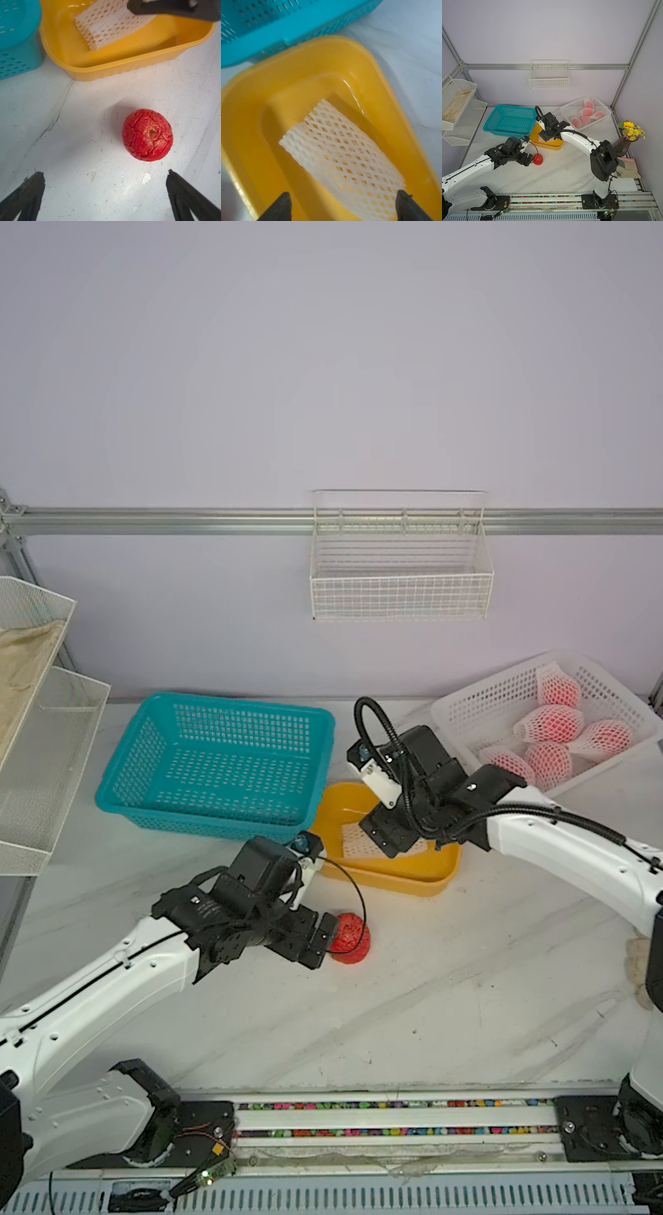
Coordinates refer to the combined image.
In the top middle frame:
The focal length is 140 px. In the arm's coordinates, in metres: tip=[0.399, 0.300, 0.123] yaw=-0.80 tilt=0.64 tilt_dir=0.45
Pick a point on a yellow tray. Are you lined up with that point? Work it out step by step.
Yellow tray: pixel (233, 125)
Going straight down, the gripper lands at: (332, 181)
Gap right in the picture ≈ -0.092 m
Gap up in the picture ≈ 0.047 m
Picture right, in the arm's axes = (cos(yaw), sin(yaw)) = (cos(-0.80), sin(-0.80)) = (0.697, -0.717)
Picture up, in the arm's axes = (-sin(yaw), cos(yaw)) = (0.717, 0.697)
Move = gap right × picture right + gap up × picture up = -0.092 × (0.697, -0.717) + 0.047 × (0.717, 0.697) = (-0.030, 0.099) m
Target = tip + move = (0.399, 0.300) + (-0.030, 0.099) = (0.369, 0.399) m
Distance to move = √((-0.030)² + 0.099²) = 0.103 m
Lined up (within 0.02 m)? 0.103 ≥ 0.02, so no
